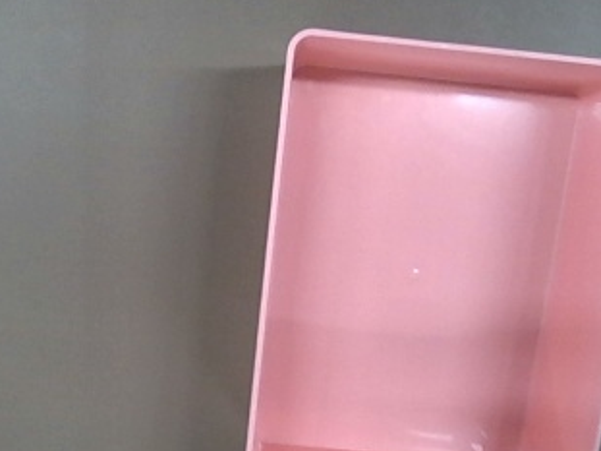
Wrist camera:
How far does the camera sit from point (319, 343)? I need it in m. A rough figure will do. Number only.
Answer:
0.59
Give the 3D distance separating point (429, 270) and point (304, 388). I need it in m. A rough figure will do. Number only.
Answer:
0.14
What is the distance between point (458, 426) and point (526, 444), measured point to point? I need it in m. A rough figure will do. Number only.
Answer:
0.05
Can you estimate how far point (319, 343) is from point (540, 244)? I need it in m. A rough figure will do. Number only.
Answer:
0.19
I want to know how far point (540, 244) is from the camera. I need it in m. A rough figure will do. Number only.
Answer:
0.60
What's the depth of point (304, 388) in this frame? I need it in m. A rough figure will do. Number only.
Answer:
0.59
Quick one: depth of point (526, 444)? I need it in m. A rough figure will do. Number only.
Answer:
0.60
